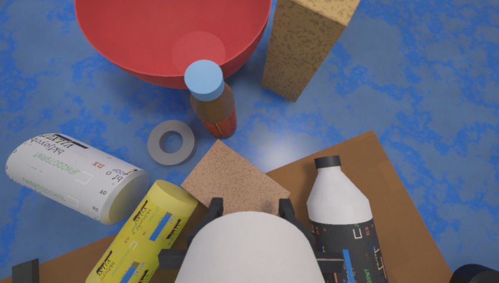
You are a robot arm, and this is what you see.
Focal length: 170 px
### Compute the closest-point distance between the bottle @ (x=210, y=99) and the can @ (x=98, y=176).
~9.2 centimetres

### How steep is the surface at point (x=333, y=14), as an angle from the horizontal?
~1 degree

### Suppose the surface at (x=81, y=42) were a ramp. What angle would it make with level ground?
~0 degrees

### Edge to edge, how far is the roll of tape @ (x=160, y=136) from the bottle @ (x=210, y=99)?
~2.0 centimetres

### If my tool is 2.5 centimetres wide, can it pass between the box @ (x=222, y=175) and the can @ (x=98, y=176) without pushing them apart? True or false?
True

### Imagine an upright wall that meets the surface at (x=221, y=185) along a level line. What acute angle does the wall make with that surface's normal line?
~0 degrees

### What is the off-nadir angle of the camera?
~12 degrees

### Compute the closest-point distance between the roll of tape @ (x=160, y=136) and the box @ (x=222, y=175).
~2.2 centimetres

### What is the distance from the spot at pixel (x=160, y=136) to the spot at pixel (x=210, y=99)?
~13.0 centimetres

